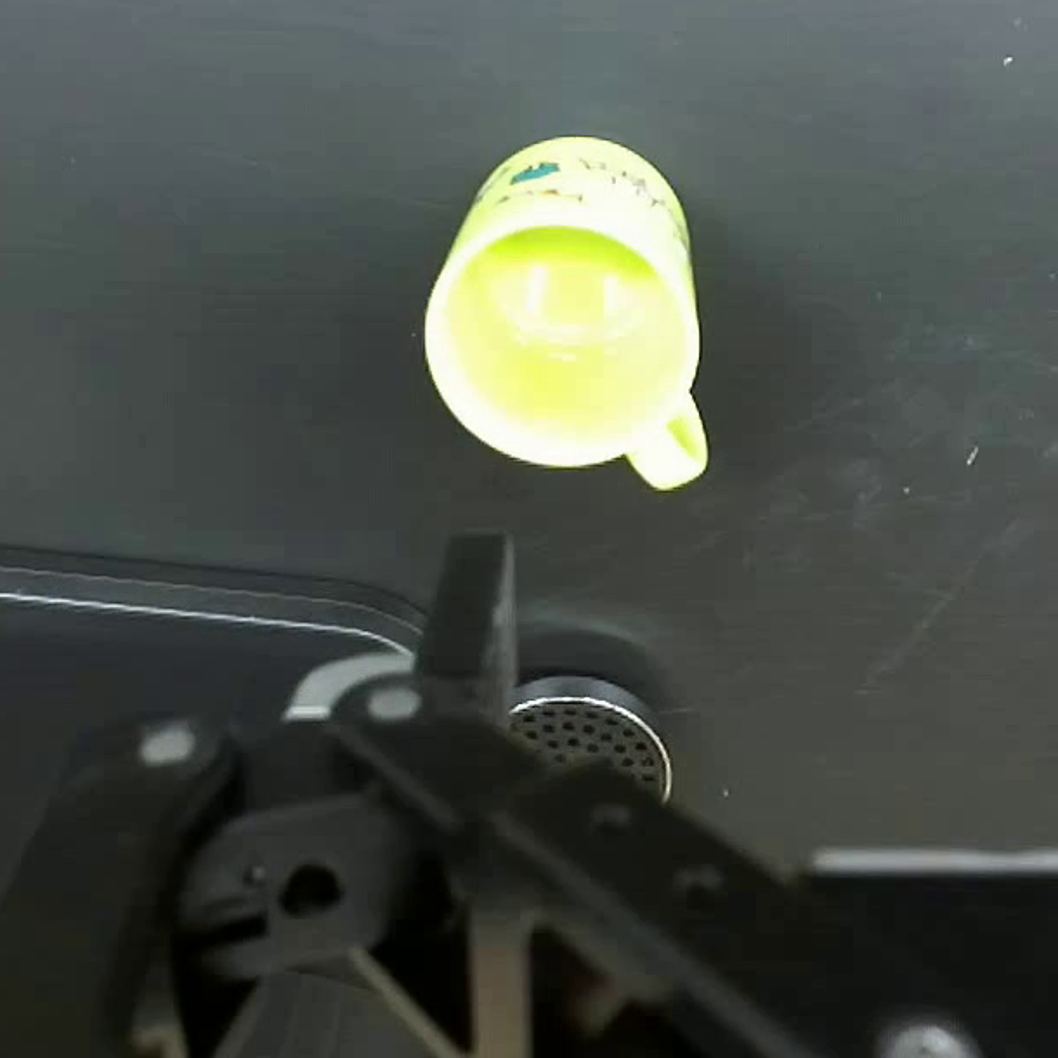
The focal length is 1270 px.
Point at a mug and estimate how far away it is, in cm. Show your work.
Pixel: (564, 337)
Endpoints: (550, 140), (569, 467)
Span in pixels = sqrt((569 - 550)**2 + (467 - 140)**2) = 328 px
True span ~ 11.6 cm
Depth = focal length * true span / span in pixels = 1270 * 11.6 / 328 = 44.9 cm
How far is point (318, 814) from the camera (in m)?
0.112
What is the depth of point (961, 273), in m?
0.487
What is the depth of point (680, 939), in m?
0.080
